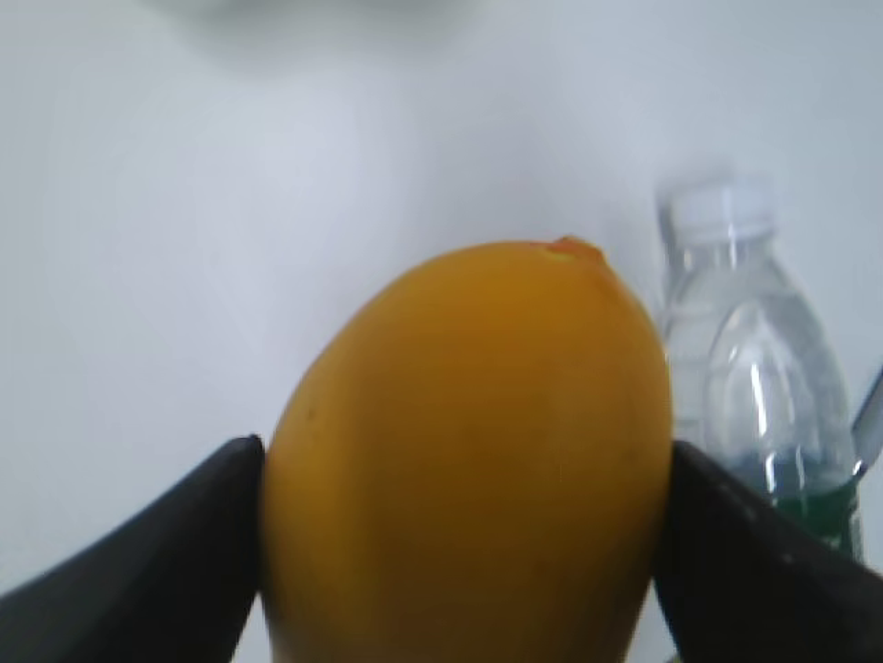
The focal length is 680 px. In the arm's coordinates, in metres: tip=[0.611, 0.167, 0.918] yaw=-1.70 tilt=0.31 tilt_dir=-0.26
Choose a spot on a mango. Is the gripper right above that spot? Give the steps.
Mango: at (469, 456)
Spot straight below the gripper: (454, 486)
Gap right in the image ≈ 0.000 m
Gap up in the image ≈ 0.015 m
Image right, in the arm's axes = (cos(yaw), sin(yaw)) = (cos(-1.70), sin(-1.70)) = (-0.129, -0.992)
Image up, in the arm's axes = (-sin(yaw), cos(yaw)) = (0.992, -0.129)
Move = gap right · image right + gap up · image up = 0.000 · (-0.129, -0.992) + 0.015 · (0.992, -0.129) = (0.015, -0.002) m
New position = tip + move = (0.611, 0.167) + (0.015, -0.002) = (0.626, 0.165) m
Length of the move = √(0.015² + (-0.002)²) = 0.015 m
Lined up (within 0.02 m)? 0.015 < 0.02, so yes
